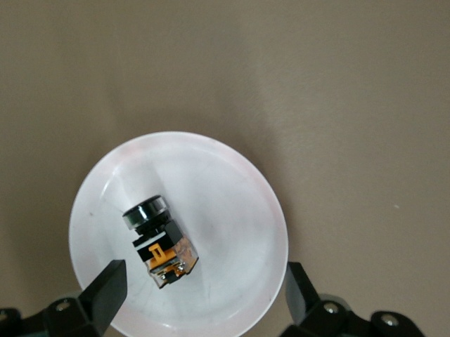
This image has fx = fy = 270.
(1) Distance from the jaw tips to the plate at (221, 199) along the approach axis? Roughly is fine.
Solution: About 7cm
